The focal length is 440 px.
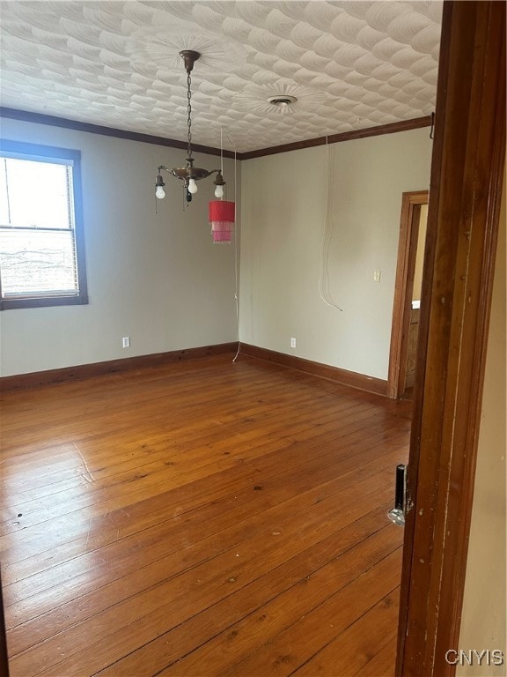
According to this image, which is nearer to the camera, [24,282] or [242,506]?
[242,506]

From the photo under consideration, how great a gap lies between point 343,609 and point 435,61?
3165mm

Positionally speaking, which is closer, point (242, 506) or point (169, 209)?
point (242, 506)

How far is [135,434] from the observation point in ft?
11.8

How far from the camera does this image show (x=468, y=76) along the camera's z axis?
72 centimetres

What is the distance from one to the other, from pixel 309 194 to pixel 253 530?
3.86 meters

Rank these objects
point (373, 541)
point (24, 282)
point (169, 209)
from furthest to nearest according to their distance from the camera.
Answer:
1. point (169, 209)
2. point (24, 282)
3. point (373, 541)

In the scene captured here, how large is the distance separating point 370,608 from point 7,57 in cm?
381

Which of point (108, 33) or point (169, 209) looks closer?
point (108, 33)

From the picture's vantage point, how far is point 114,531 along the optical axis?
235cm

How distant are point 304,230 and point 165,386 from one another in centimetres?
241

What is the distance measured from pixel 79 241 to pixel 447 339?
4598 millimetres

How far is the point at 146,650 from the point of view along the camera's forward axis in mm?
1654

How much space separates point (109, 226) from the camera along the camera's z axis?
4902 mm

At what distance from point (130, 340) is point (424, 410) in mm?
4759

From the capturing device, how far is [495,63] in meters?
0.69

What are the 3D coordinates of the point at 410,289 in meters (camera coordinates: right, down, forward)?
(1.55, -0.48, 4.33)

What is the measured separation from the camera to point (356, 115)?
3973 mm

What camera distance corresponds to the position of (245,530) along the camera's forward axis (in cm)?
237

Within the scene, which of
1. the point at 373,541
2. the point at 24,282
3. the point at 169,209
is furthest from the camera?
the point at 169,209

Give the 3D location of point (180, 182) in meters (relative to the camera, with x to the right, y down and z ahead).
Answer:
(-0.89, -1.88, 5.31)

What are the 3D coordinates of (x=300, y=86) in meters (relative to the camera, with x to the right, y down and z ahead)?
(0.35, -1.89, 3.31)

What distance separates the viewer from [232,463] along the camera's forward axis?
10.2 feet
